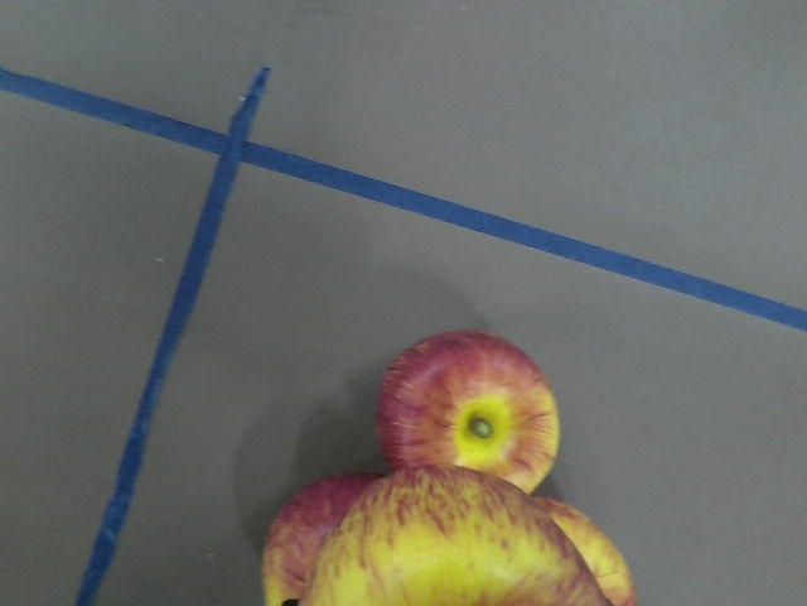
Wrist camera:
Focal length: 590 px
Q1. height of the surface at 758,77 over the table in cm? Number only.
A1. 0.0

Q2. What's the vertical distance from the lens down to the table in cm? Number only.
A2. 27.2

